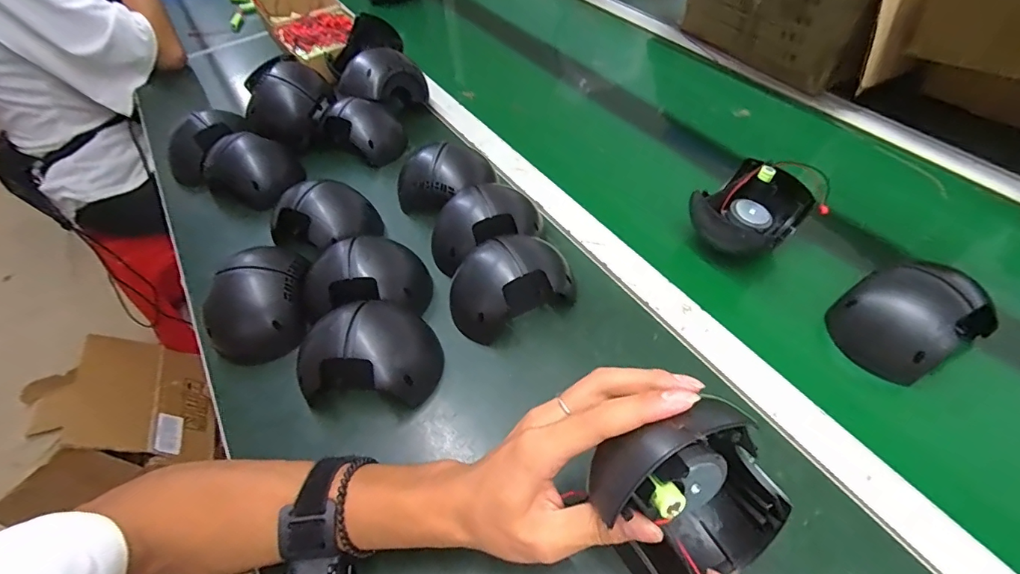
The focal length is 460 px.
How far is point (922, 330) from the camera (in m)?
0.388
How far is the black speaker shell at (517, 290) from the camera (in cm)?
47.1
